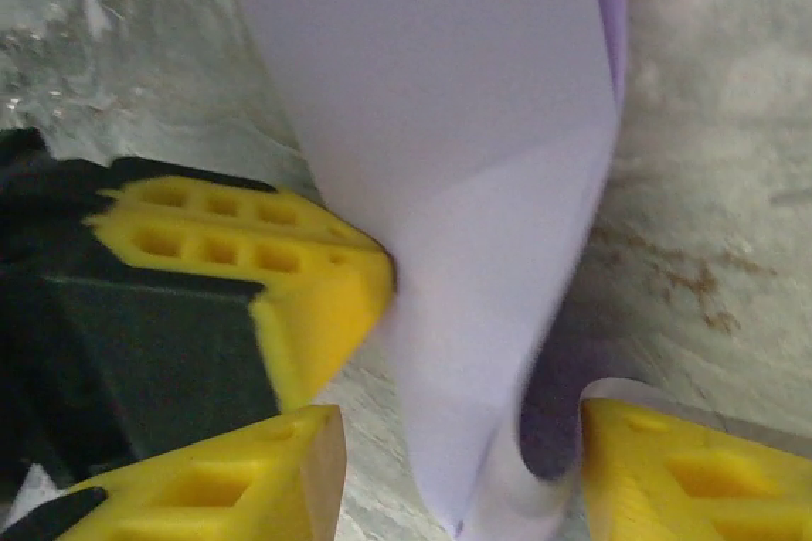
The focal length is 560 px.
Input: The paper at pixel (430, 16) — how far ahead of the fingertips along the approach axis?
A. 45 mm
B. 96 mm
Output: A.
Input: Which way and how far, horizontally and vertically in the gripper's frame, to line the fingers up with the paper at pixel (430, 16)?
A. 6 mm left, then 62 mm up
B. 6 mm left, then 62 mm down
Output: A.
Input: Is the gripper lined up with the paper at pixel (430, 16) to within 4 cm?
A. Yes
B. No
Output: B.
